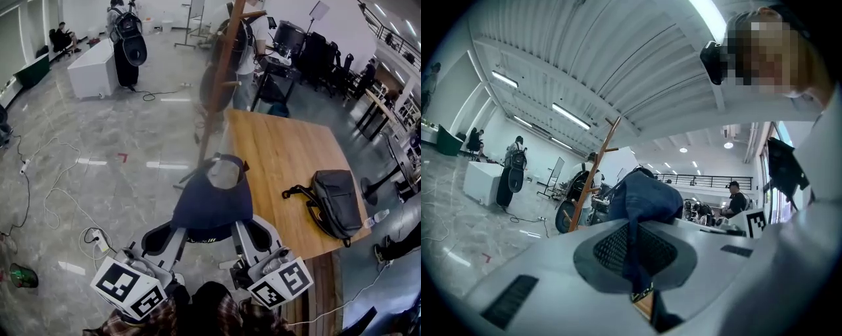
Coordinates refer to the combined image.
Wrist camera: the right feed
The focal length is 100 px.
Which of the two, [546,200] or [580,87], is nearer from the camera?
[580,87]

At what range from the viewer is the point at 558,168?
14.017 ft

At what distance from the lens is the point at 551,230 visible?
1.581 metres

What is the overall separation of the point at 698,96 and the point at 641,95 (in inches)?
40.27

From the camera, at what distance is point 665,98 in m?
1.536

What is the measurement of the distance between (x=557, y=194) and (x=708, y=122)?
569.6cm

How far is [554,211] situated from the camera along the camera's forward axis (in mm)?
2661

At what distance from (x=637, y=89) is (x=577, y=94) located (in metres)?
1.507

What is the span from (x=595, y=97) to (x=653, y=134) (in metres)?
1.592

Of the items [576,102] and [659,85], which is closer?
[659,85]

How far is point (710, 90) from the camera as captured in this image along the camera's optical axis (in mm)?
1053

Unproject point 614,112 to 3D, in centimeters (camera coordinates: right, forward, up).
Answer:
(-39.1, 213.2, 133.1)

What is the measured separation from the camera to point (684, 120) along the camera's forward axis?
175.9 centimetres

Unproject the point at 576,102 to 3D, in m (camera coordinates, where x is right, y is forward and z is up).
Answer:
(-1.490, 2.175, 1.790)

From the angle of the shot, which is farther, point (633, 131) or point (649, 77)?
point (633, 131)

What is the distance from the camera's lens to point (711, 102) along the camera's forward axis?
122.2cm

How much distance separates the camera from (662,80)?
123.7 centimetres
